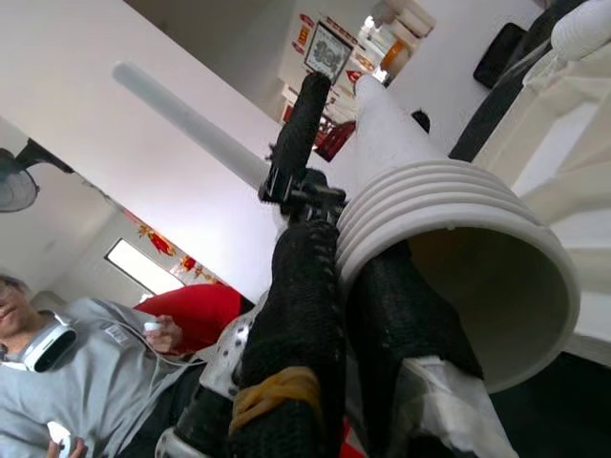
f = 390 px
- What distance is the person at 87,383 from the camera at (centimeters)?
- About 96.7 centimeters.
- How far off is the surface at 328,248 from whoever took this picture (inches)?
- About 2.9 inches.
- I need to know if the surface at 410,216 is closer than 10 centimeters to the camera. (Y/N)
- Y.
